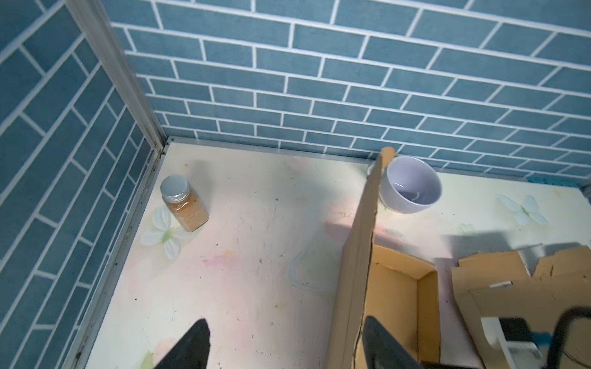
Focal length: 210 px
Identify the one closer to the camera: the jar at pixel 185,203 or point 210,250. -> The jar at pixel 185,203.
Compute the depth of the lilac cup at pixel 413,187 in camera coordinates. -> 52.4 cm.
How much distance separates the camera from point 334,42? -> 39.2 cm.
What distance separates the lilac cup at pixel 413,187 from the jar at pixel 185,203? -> 49.7 cm.
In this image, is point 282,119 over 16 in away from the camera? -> Yes.
